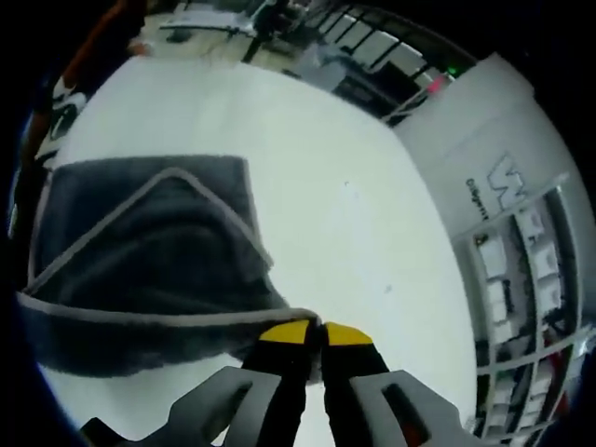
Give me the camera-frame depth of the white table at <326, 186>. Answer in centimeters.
35.3 centimeters

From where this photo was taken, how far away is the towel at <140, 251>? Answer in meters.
0.137 meters

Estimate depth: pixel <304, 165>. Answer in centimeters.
34.4 centimeters

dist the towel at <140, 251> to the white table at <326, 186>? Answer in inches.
12.1 inches

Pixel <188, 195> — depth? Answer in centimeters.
19.3 centimeters

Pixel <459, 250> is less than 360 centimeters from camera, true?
yes

